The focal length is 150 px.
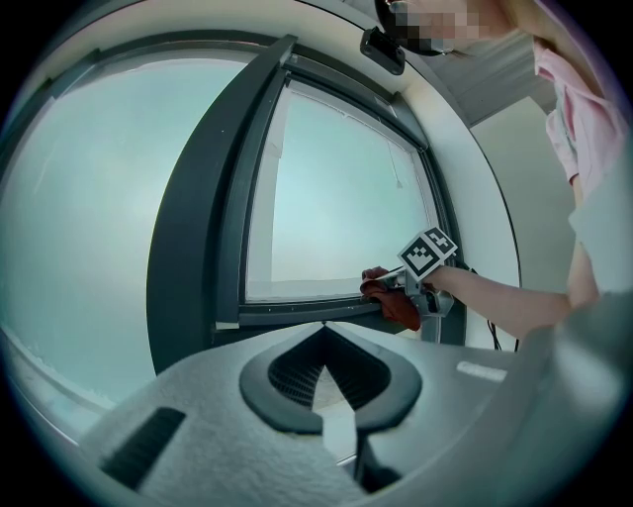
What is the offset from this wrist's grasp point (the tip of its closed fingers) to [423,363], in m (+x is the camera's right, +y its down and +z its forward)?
(0.039, -0.002, -0.060)

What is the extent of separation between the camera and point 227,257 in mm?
192

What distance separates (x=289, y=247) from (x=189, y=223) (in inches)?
7.86

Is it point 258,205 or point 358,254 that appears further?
point 358,254

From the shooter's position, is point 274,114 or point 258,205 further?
point 274,114

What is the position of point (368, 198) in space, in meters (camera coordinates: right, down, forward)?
(0.159, -0.173, 0.463)

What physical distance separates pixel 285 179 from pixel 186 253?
11.08 inches

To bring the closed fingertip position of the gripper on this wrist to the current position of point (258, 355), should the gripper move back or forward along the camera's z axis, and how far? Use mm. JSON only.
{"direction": "back", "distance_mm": 47}

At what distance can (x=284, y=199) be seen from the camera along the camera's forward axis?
33.8 cm

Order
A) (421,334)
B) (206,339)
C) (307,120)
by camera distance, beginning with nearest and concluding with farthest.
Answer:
(206,339) < (307,120) < (421,334)

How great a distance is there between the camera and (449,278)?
0.702ft

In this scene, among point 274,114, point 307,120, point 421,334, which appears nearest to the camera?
point 274,114

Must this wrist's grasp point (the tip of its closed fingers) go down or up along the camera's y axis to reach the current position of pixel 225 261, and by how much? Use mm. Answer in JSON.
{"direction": "up", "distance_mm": 38}

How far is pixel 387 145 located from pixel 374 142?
0.352 feet

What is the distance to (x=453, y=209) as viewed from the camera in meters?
0.59

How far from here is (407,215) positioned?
0.56 metres

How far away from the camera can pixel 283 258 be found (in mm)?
314

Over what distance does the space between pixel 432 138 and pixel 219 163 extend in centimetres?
112.6

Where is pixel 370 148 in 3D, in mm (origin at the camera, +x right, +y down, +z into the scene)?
(211, -433, 538)

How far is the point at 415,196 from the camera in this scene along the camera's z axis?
24.77 inches

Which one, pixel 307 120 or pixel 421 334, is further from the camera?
pixel 421 334

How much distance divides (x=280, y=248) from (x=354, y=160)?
0.41 m

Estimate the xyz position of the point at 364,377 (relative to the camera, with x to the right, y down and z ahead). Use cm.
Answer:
(2.5, 7.1, 6.8)

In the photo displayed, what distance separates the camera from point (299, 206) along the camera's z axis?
35.2 centimetres

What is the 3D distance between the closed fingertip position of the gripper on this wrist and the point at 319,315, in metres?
0.14

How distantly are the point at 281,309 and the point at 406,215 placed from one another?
1.904 feet

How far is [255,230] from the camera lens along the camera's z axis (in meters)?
0.30
